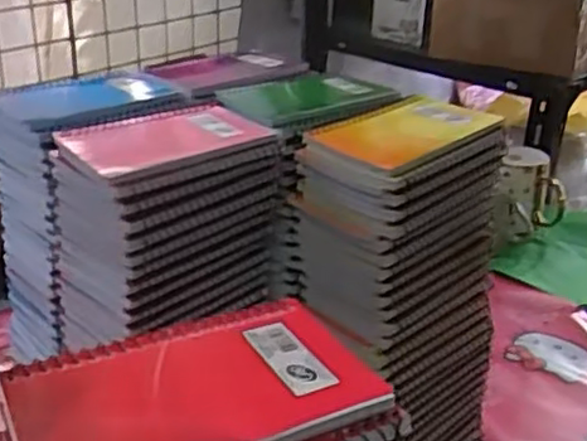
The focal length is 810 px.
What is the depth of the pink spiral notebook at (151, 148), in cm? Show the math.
Edge pixels: (74, 167), (273, 130)
True size: about 14.0 cm
Apparent size = sqrt((273 - 74)^2 + (167 - 130)^2) = 202 px
Depth = focal length * true size / apparent size = 810 * 14.0 / 202 = 56.1 cm
